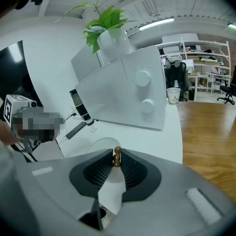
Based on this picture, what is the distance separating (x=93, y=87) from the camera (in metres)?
0.284

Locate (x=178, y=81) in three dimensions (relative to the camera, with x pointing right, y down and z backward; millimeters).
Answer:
(1291, -773, -1092)

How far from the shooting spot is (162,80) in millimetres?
136

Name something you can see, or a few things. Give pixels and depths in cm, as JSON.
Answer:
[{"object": "spoon", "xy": [117, 155], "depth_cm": 10.4}]

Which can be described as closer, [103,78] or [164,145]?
[164,145]

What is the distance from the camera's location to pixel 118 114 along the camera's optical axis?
298mm

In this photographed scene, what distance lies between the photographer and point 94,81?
10.30 inches

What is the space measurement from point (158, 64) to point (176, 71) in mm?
1585

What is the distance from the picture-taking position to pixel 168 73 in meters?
1.128

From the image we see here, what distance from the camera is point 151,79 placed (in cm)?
14.9

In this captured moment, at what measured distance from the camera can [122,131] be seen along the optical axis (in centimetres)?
30.1

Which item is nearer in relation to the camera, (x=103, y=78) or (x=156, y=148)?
(x=156, y=148)

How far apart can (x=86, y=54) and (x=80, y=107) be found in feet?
2.243

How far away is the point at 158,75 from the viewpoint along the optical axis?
13.5cm

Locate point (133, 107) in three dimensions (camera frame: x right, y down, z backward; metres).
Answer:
(0.053, -0.035, -0.233)

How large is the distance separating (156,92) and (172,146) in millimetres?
165

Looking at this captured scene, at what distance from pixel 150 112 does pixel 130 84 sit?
10.7 cm
